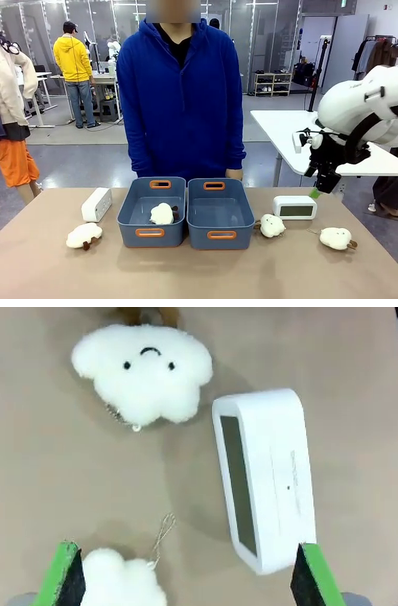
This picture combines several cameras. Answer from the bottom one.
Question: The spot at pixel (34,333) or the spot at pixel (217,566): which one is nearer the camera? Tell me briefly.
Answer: The spot at pixel (34,333), I think.

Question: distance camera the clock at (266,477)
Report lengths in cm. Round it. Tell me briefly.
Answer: Estimated at 26 cm.

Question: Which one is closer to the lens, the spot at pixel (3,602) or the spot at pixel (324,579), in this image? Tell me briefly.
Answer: Pretty sure it's the spot at pixel (324,579).

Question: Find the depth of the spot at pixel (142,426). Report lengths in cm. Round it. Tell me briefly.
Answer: That's 30 cm.

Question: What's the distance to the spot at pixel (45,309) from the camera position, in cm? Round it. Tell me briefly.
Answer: That's 27 cm.

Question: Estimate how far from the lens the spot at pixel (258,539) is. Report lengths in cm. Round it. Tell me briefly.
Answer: Close to 27 cm.

